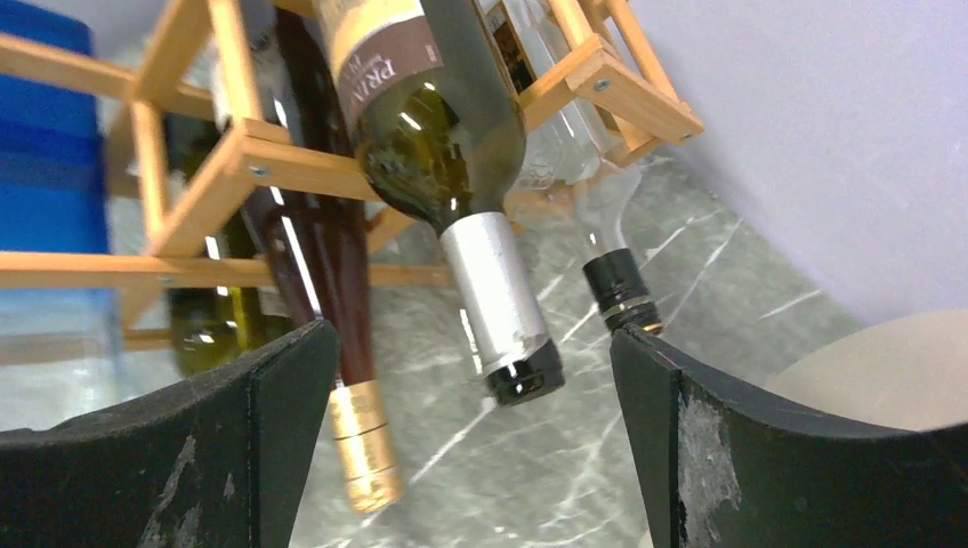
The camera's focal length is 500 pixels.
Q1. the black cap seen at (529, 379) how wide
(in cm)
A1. It measures about 1.5 cm.

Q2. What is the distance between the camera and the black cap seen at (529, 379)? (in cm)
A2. That's 17.1 cm.

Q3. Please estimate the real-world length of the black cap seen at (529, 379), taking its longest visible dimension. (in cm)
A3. 2.7 cm, roughly.

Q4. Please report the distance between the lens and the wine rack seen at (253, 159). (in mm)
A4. I'd estimate 195 mm.

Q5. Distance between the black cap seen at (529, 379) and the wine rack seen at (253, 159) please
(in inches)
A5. Just about 5.4 in.

